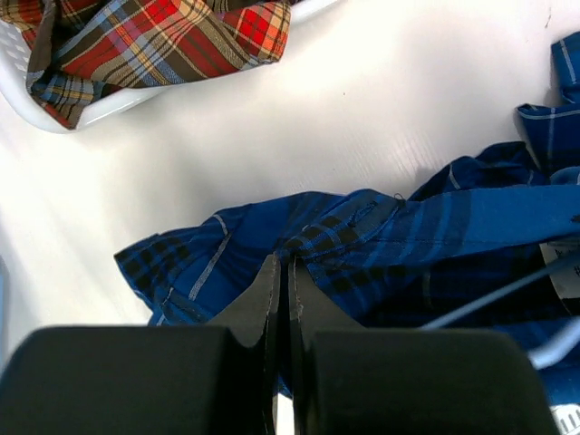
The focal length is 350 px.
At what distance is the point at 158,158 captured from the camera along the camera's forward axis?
1.153ft

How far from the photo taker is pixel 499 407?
3.0 cm

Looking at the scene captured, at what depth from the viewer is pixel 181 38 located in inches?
9.20

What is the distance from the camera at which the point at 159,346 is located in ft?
0.110

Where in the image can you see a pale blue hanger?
(498, 294)

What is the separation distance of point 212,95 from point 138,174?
0.108 meters

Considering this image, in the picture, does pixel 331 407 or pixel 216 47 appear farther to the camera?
pixel 216 47

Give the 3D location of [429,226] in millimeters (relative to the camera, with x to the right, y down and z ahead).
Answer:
(57, 2, 146)

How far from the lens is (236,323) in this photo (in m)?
0.079

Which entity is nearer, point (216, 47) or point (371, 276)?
point (371, 276)

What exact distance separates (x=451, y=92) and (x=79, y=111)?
35.6 cm

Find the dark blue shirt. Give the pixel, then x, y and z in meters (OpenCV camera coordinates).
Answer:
[408, 236], at (0.048, 0.006, 0.146)

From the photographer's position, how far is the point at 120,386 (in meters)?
0.031

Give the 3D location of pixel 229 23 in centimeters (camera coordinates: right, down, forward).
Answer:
(-4.2, -13.6, 24.1)

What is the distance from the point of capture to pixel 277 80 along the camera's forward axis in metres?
0.362

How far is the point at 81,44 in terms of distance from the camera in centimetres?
24.2

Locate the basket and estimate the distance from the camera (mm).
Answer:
(110, 108), 248 mm

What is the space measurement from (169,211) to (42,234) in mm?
124

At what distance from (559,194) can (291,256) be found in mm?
106

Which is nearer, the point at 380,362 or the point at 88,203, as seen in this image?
the point at 380,362
